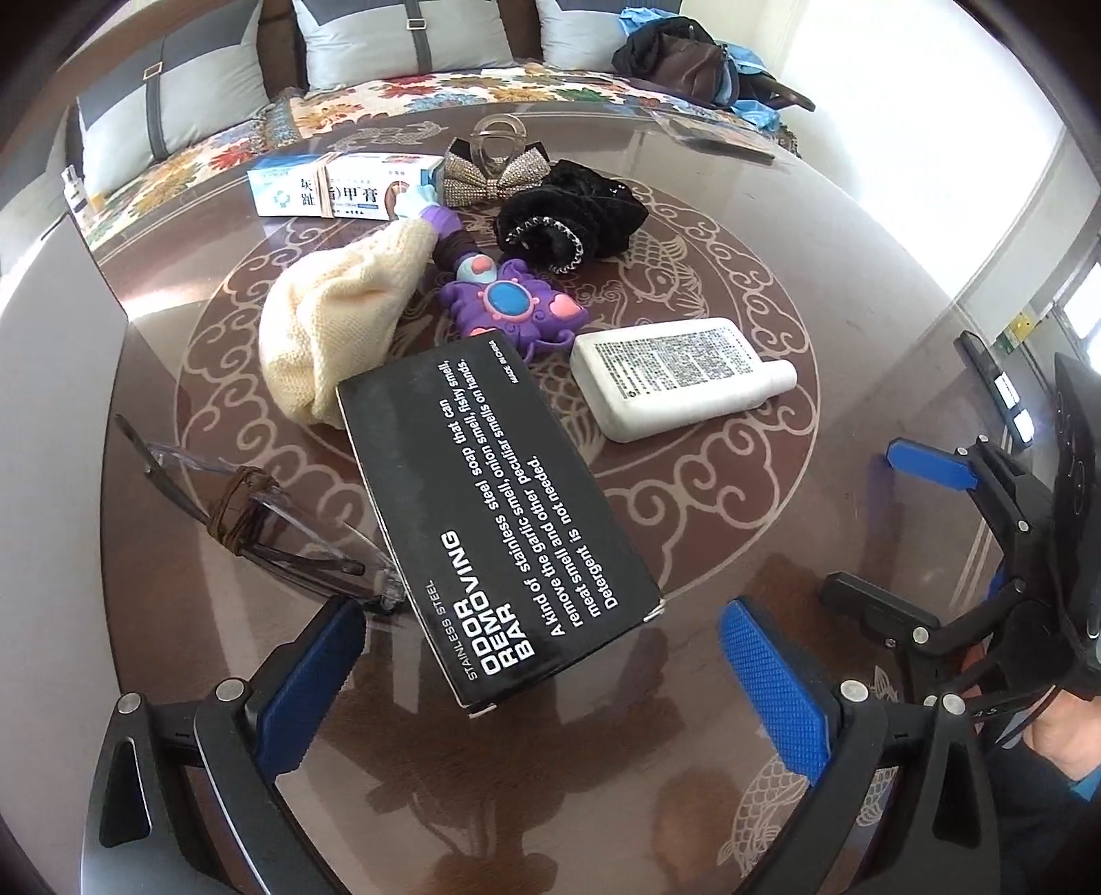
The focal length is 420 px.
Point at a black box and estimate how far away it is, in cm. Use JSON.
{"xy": [521, 573], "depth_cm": 10.2}
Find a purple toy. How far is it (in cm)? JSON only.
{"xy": [487, 297], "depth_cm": 16.1}
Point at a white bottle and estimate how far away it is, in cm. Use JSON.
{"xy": [651, 377], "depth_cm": 15.7}
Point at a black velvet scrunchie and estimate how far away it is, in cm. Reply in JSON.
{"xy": [583, 215], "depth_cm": 16.5}
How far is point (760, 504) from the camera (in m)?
0.159
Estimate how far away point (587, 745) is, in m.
0.114
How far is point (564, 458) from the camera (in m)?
0.117
